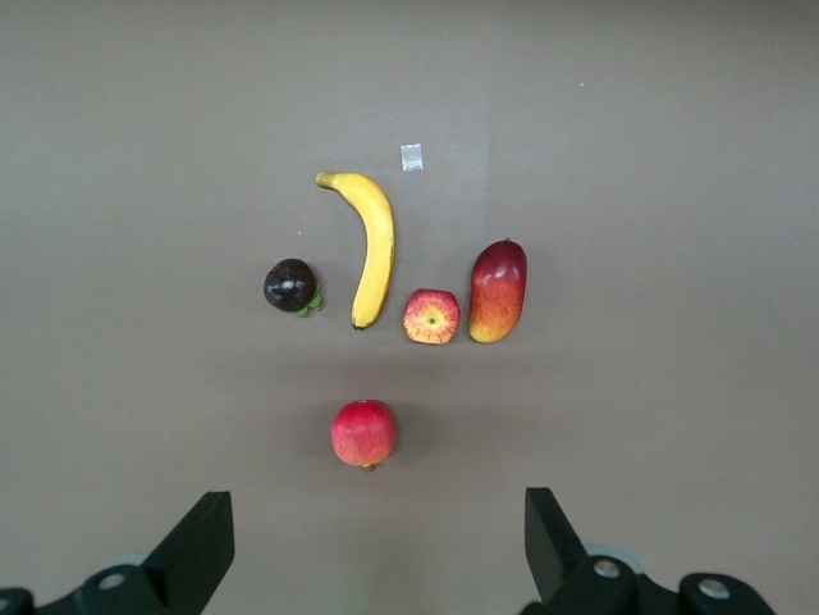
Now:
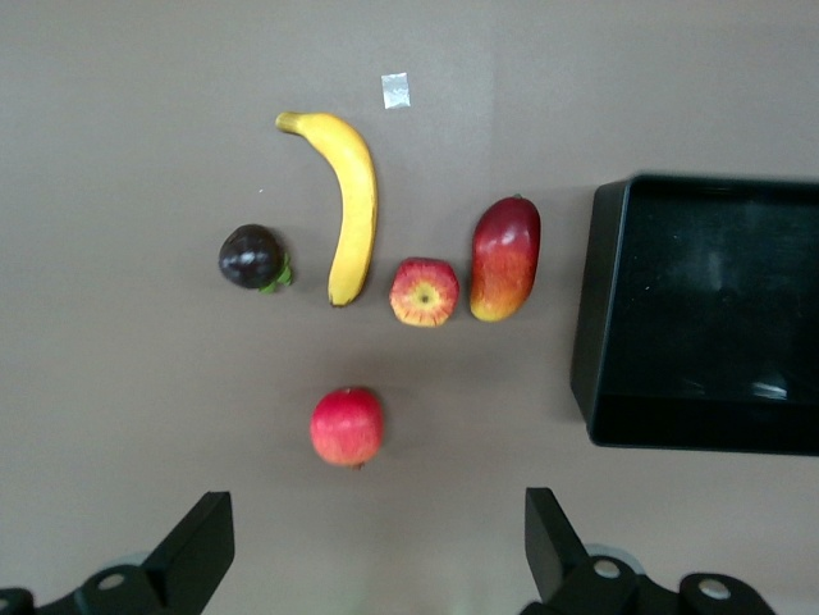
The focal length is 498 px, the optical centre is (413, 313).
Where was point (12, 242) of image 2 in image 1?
[93, 271]
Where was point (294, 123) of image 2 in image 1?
[331, 180]
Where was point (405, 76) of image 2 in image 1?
[419, 146]
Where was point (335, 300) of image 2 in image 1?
[357, 322]
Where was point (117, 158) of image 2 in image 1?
[186, 204]
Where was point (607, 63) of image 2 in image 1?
[576, 140]
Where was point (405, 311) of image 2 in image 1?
[415, 330]
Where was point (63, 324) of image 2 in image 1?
[126, 340]
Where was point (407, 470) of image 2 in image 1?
[413, 477]
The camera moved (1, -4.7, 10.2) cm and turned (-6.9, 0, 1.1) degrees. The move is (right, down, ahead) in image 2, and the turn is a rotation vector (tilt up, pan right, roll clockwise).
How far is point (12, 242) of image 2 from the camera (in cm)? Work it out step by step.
Same point in image 1: (93, 271)
Lens distortion: small
Without the rotation = (93, 271) rotated by (6.9, 0, -1.1) degrees = (86, 216)
Shift in x = 86 - 12 = 74 px
Pixels from centre = 86 - 413 = -327 px
Depth = (focal length * move right - pixels from centre * move ahead) / shift = (498 * 1 - (-327) * 10.2) / 74 = (498 - (-3335.4)) / 74 = 3833.4 / 74 = 51.8 cm
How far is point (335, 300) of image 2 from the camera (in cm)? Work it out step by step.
Same point in image 1: (357, 322)
Lens distortion: small
Without the rotation = (357, 322) rotated by (6.9, 0, -1.1) degrees = (356, 263)
Shift in y = 263 - 300 = -37 px
Pixels from centre = 263 - 313 = -50 px
Depth = (focal length * move down - pixels from centre * move ahead) / shift = (498 * (-4.7) - (-50) * 10.2) / (-37) = (-2340.6 - (-510)) / (-37) = -1830.6 / (-37) = 49.5 cm
